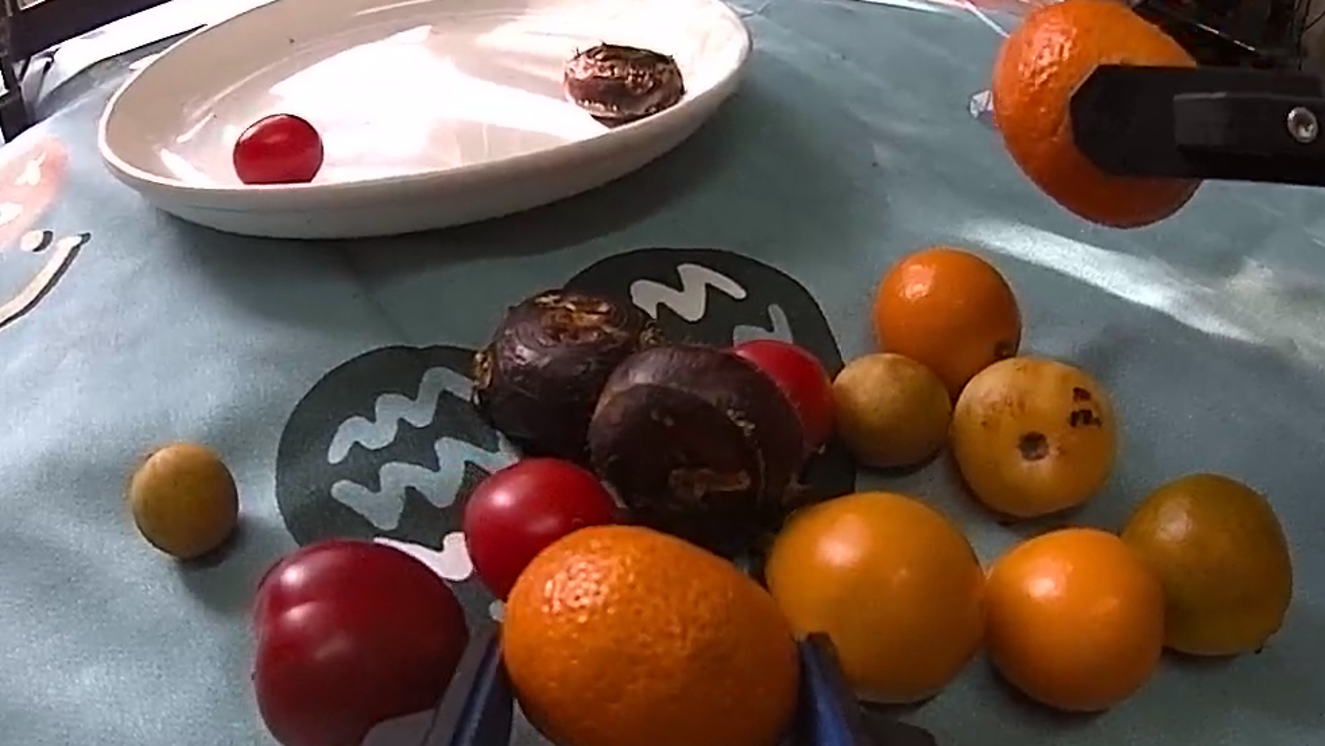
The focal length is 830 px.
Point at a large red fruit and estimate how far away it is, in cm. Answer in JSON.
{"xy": [359, 629], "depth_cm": 12.1}
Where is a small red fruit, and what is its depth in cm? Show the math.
Position in the image: (523, 506)
Edge pixels: (469, 555), (590, 472)
Size in the image = √((590 - 469)² + (555 - 472)²) = 147 px
Physical size ≈ 2.7 cm
Distance from the camera = focal length × physical size / size in the image = 830 × 2.7 / 147 = 15.2 cm
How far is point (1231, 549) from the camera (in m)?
0.135
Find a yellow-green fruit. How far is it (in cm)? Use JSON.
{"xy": [186, 506], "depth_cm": 15.5}
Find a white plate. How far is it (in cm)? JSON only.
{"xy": [426, 74], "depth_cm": 32.5}
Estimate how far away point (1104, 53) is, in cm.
11.5
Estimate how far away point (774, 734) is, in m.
0.108
